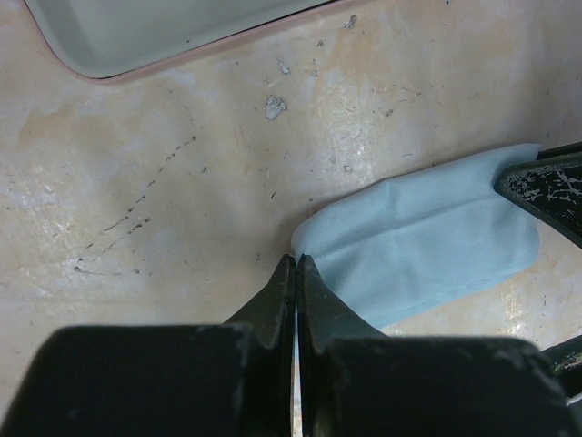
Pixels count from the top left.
Which of the point at column 486, row 50 and the point at column 129, row 146 is at the greater distance from the camera?
The point at column 486, row 50.
please estimate depth for the point at column 13, row 269
Report lengths in metres.
~0.130 m.
How far is the point at column 358, row 292 from the point at column 117, row 103? Report lengths in metres.
~0.123 m.
How far off is the point at column 382, row 69 from whoever took this picture? Report lengths in metres.
~0.141 m.
distance camera the point at column 395, row 177
Report lengths in metres.
~0.154 m.
am i right that the point at column 117, row 103 is further from camera than the point at column 358, row 292
Yes or no?
No.
How distant is the point at column 129, row 146 from the point at column 382, row 69? Report lengths in metres.
~0.101 m.
Give the 3D distance separating the point at column 486, row 50 and the point at column 395, row 177. Report lengths in metres.
~0.066 m.
